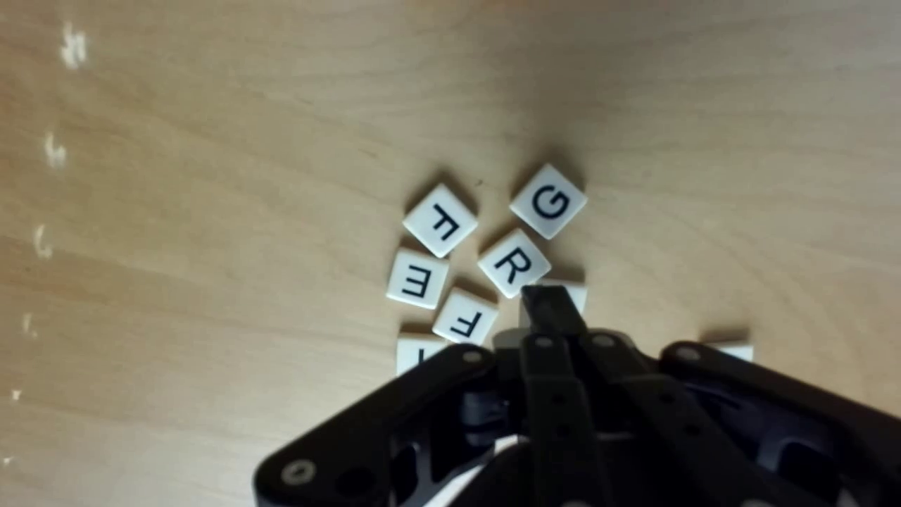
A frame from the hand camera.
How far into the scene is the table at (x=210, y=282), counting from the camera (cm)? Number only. 18.5
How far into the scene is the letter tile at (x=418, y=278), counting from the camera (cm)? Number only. 17.7
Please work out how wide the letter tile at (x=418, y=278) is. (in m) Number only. 0.019
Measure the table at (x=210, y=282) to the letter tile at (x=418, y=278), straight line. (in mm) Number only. 75
